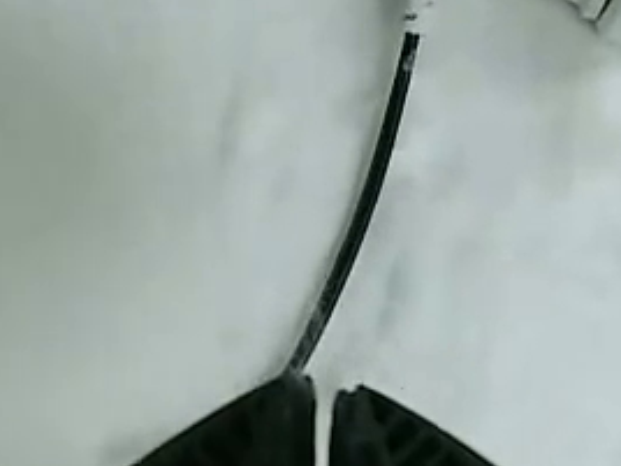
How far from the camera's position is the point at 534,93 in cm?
24.7

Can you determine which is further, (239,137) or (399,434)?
(239,137)

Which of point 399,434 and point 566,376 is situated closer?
point 399,434

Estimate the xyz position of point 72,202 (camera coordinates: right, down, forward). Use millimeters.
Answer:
(-54, -7, 244)

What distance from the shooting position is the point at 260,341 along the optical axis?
9.35 inches

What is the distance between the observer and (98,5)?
0.829 ft

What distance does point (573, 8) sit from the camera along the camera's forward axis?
25.0cm

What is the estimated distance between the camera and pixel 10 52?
0.823 ft

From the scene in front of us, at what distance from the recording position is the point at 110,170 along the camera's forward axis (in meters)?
0.245

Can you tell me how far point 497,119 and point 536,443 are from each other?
0.076m

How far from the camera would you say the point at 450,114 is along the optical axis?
0.808 feet

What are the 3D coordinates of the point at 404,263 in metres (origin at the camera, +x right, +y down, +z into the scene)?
(0.022, 0.007, 0.240)

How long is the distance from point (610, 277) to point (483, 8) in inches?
2.80

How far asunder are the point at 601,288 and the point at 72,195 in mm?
124

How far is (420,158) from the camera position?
0.245 meters

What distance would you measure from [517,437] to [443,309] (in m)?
0.033

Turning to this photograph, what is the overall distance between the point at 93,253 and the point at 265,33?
0.065m

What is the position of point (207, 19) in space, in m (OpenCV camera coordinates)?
(-0.024, -0.050, 0.251)

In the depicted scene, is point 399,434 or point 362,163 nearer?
point 399,434

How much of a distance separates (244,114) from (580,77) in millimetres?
80

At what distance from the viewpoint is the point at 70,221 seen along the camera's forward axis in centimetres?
24.3
